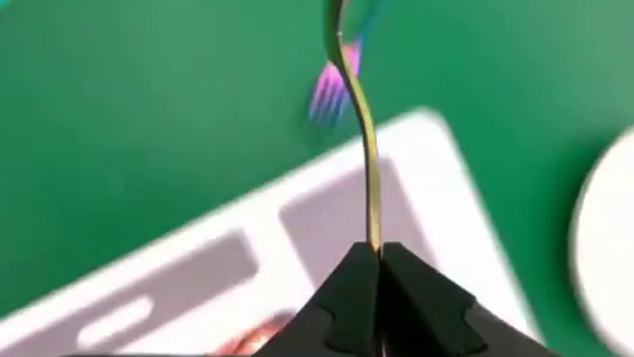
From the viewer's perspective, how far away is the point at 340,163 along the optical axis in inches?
12.48

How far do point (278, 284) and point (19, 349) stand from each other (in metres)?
0.145

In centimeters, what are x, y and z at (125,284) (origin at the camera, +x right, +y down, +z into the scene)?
(-11.0, 6.1, 27.1)

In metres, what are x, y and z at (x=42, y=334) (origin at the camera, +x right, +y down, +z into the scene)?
(-0.151, 0.086, 0.259)

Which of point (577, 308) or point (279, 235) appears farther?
point (577, 308)

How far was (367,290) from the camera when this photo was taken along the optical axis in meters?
0.078

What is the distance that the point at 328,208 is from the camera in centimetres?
31.2

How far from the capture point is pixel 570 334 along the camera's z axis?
383 mm

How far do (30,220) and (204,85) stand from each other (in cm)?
12.7

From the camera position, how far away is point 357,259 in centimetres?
9.3

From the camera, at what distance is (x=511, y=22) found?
1.229 ft

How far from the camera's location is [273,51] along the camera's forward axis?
31.3 cm

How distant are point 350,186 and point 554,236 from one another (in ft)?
0.628

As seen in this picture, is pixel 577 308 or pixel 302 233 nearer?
pixel 302 233

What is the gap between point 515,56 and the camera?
0.374 metres

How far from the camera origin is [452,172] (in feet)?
0.967

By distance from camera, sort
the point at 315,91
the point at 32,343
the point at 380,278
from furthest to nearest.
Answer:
the point at 315,91
the point at 32,343
the point at 380,278

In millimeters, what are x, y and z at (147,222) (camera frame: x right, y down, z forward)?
(-103, 27, 286)

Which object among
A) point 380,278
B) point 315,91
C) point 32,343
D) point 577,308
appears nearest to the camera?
point 380,278

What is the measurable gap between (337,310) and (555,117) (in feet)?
1.243

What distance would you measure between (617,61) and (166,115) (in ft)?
1.277

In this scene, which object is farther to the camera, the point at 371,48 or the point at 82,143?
the point at 371,48

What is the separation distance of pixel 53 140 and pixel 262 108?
0.124 metres
